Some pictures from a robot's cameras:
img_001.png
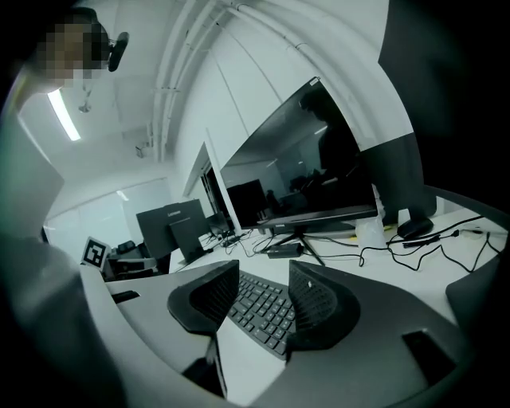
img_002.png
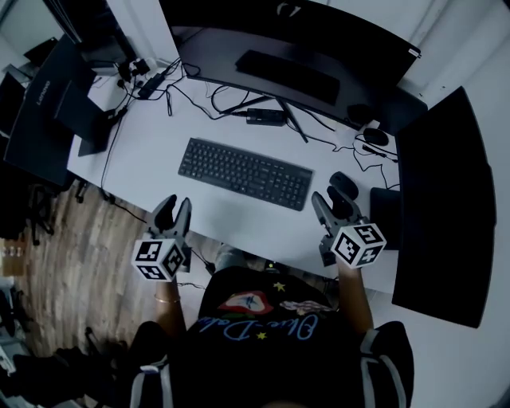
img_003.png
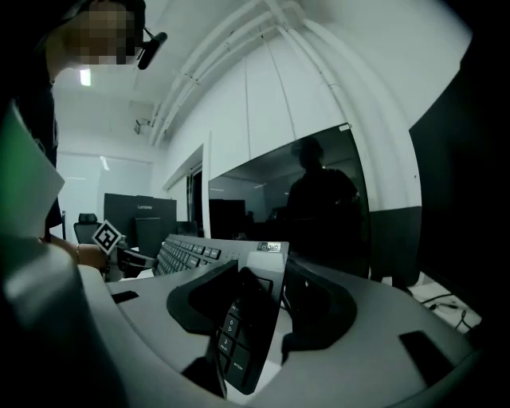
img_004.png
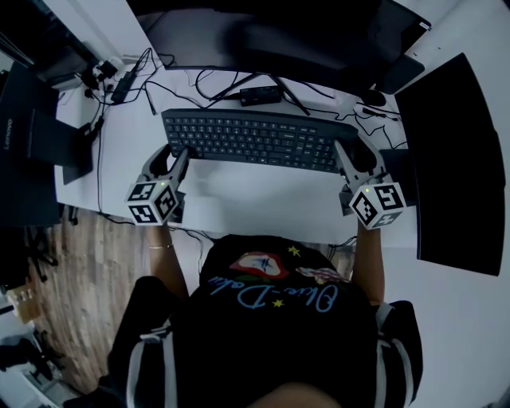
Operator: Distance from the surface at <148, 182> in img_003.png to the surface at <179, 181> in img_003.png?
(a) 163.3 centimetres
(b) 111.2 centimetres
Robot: b
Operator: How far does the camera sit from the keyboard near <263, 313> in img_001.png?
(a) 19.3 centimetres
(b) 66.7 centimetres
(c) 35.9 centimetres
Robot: a
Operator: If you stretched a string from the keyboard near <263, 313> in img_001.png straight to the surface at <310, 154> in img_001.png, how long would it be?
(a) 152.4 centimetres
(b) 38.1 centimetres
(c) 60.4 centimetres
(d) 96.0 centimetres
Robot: b
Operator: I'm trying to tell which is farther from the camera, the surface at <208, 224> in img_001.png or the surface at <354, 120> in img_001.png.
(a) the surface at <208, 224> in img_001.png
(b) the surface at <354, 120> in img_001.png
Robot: a
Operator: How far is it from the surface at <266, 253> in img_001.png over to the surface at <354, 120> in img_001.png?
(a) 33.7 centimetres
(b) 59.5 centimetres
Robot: b
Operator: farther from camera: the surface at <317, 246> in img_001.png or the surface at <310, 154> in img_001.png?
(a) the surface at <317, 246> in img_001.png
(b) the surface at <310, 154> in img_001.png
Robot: a
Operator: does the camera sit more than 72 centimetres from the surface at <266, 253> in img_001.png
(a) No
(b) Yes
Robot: a
